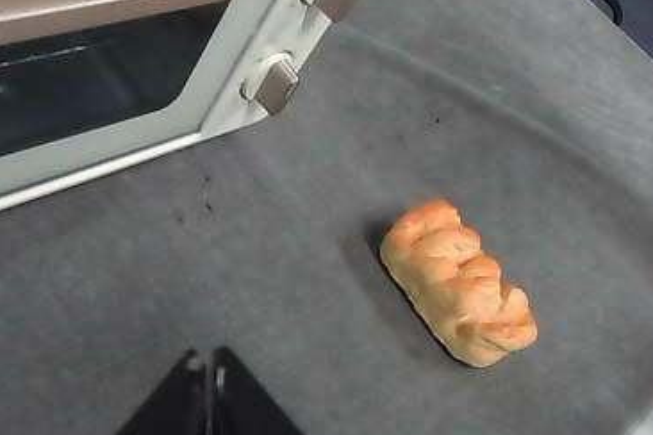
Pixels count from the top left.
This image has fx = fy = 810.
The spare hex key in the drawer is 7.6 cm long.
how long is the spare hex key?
7.6 cm
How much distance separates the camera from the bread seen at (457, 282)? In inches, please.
about 19.2 in
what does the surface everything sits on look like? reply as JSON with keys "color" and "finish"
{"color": "grey", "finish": "matte"}
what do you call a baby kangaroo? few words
a joey
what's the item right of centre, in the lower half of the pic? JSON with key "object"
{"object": "bread loaf"}
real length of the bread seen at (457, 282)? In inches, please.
about 4.1 in
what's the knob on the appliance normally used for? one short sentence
It's turned by hand to adjust a setting on the appliance.
